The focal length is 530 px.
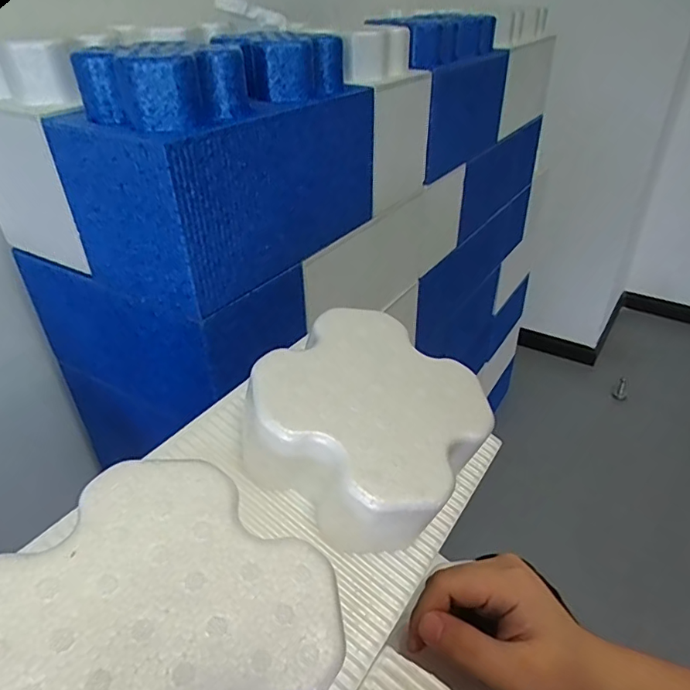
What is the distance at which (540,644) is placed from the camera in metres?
0.283

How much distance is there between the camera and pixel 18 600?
17.3 centimetres

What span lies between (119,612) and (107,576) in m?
0.013

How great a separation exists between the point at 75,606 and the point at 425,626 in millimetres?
205

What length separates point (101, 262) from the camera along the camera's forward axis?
521 millimetres

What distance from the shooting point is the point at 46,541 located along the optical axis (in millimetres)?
193

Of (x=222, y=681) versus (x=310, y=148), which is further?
(x=310, y=148)

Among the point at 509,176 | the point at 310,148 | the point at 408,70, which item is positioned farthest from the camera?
the point at 509,176

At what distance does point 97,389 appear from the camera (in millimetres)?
680

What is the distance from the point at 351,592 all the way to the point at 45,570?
0.441 ft

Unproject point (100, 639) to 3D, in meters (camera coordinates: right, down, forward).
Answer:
(-0.079, 0.096, 0.172)

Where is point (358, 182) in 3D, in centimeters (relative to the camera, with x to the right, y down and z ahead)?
(1.7, -19.1, 63.2)

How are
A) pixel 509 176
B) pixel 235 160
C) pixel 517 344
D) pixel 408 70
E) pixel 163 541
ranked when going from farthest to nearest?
pixel 517 344 > pixel 509 176 > pixel 408 70 > pixel 235 160 > pixel 163 541

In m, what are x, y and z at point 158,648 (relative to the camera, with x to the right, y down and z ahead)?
(-0.062, 0.101, 0.174)

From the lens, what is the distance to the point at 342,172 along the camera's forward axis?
1.967ft

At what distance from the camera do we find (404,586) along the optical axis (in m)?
0.260

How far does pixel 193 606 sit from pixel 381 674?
9.9cm

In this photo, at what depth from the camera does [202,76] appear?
0.429 meters

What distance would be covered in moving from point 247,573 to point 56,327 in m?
0.564

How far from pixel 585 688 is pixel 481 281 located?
1.073m

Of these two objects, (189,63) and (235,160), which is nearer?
(189,63)

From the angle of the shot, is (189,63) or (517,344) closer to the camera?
(189,63)

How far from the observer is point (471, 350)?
1415 mm
